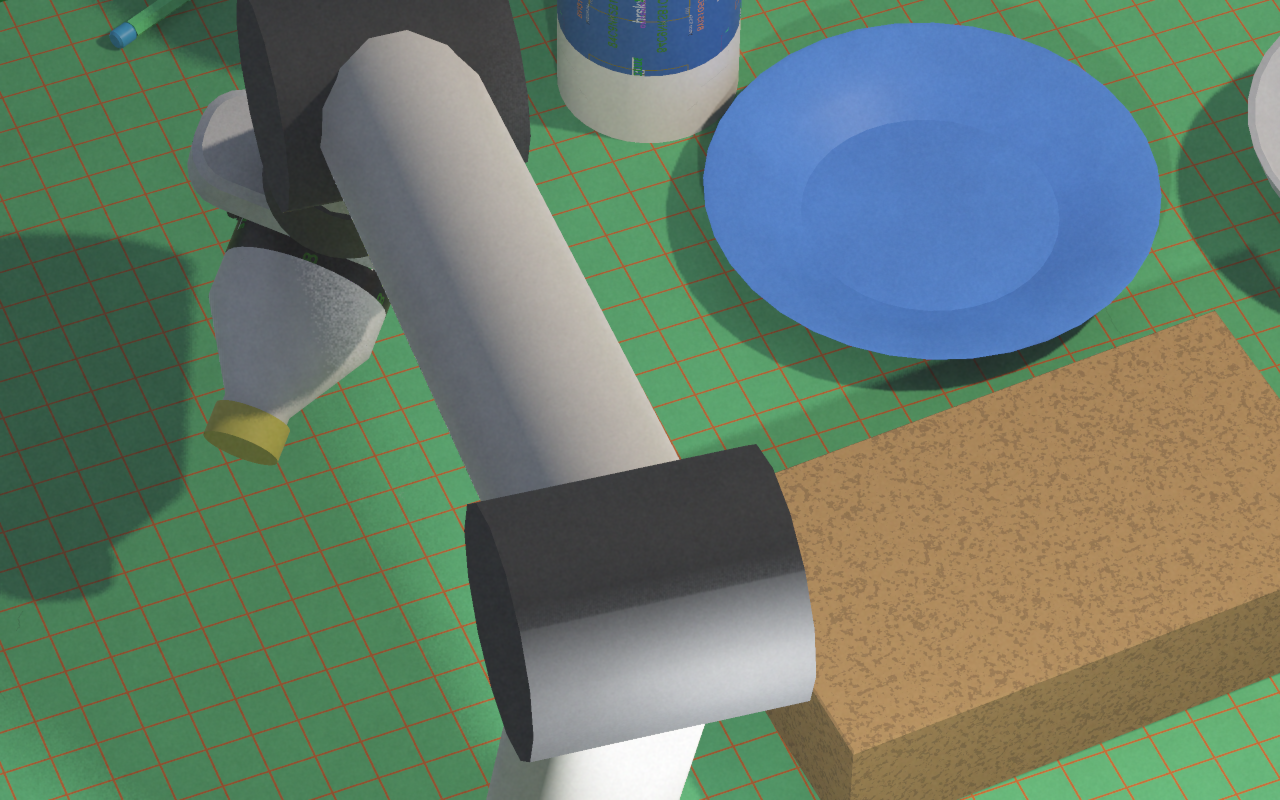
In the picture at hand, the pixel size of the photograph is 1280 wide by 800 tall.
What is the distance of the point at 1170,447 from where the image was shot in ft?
6.985

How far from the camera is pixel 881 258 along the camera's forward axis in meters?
2.261

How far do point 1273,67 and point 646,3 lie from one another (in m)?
0.260

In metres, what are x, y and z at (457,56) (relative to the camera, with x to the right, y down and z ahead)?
(-0.061, -0.116, 1.873)

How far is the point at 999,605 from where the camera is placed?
6.818 ft

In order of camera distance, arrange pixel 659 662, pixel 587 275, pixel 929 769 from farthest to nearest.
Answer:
pixel 587 275 > pixel 929 769 > pixel 659 662

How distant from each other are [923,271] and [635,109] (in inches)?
5.49

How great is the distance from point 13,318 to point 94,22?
16.8 cm

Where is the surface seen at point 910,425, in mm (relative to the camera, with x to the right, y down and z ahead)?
(104, 10, 2135)

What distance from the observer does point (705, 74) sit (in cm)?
228.6

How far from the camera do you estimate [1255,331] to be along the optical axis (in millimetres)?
2243

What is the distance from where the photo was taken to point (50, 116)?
2312mm

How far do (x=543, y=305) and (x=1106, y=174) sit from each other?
0.613m

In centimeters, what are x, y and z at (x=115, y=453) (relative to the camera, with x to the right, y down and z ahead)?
(-20.7, 2.1, 219.4)

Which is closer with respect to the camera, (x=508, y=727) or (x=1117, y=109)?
(x=508, y=727)

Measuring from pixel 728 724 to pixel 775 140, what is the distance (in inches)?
11.55

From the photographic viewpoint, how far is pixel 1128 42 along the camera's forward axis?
2.347 metres

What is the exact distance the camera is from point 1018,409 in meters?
2.141

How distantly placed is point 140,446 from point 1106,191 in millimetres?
409

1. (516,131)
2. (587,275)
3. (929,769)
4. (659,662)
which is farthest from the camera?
(587,275)

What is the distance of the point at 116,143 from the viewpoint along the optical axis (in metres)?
2.302

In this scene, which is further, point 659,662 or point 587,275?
point 587,275
